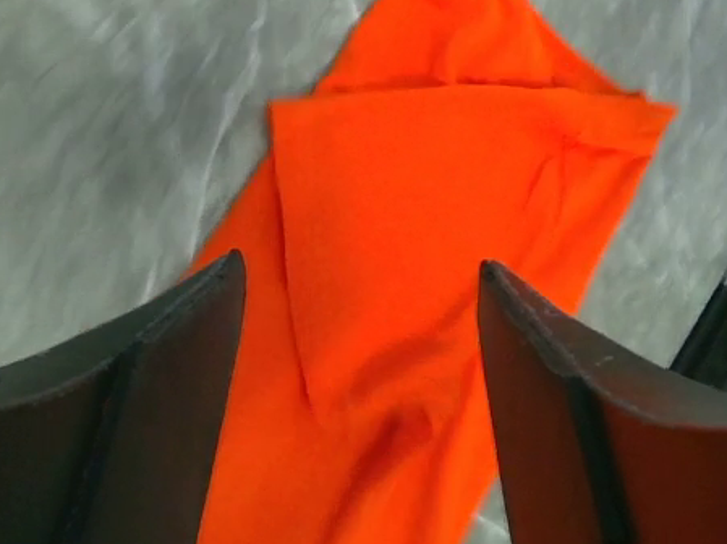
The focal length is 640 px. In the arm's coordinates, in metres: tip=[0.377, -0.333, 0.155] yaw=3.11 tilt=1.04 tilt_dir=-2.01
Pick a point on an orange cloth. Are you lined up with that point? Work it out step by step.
Orange cloth: at (460, 140)
Going straight down, the gripper lands at: (186, 246)
Error right in the picture ≈ 0.134 m
Error up in the picture ≈ 0.053 m
Picture right, in the arm's axes = (cos(yaw), sin(yaw)) = (cos(3.11), sin(3.11)) = (-1.000, 0.032)
Picture up, in the arm's axes = (-sin(yaw), cos(yaw)) = (-0.032, -1.000)
Move = error right × picture right + error up × picture up = 0.134 × (-1.000, 0.032) + 0.053 × (-0.032, -1.000) = (-0.136, -0.049) m
New position = tip + move = (0.377, -0.333) + (-0.136, -0.049) = (0.241, -0.382) m
Length of the move = √((-0.136)² + (-0.049)²) = 0.145 m
Lined up (within 0.02 m)? 0.145 ≥ 0.02, so no
